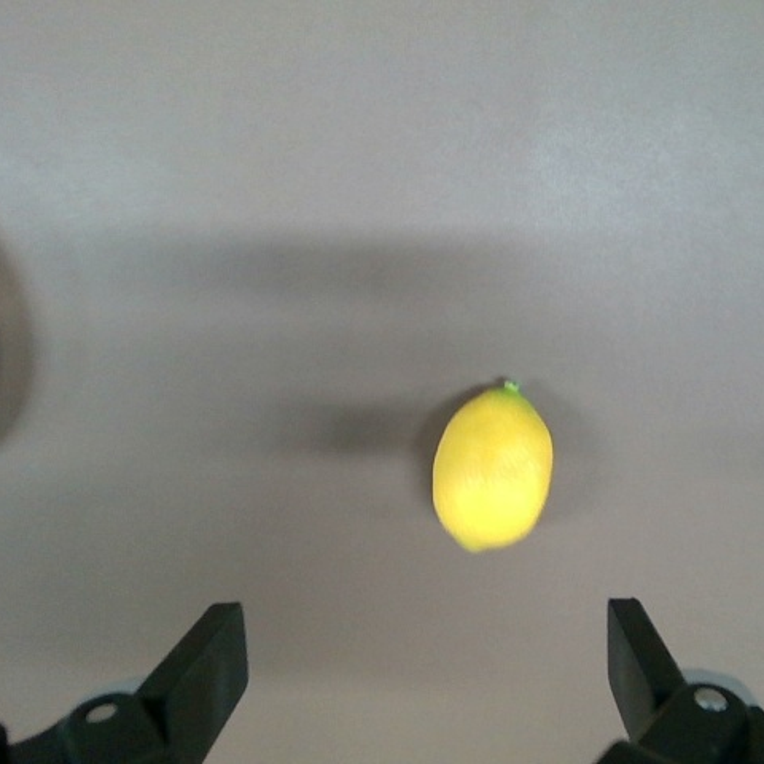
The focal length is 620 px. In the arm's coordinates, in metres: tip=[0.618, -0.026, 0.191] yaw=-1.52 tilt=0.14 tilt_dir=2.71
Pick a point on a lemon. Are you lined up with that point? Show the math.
Lemon: pixel (495, 470)
Going straight down, the gripper lands at: (459, 450)
Gap right in the picture ~ 0.017 m
Gap up in the picture ~ -0.007 m
Picture right, in the arm's axes = (cos(yaw), sin(yaw)) = (cos(-1.52), sin(-1.52)) = (0.051, -0.999)
Picture up, in the arm's axes = (-sin(yaw), cos(yaw)) = (0.999, 0.051)
Move = gap right * picture right + gap up * picture up = 0.017 * (0.051, -0.999) + (-0.007) * (0.999, 0.051) = (-0.006, -0.017) m
Target = tip + move = (0.618, -0.026) + (-0.006, -0.017) = (0.612, -0.043) m
Length of the move = sqrt((-0.006)**2 + (-0.017)**2) = 0.018 m
Lined up (within 0.02 m)? 0.018 < 0.02, so yes
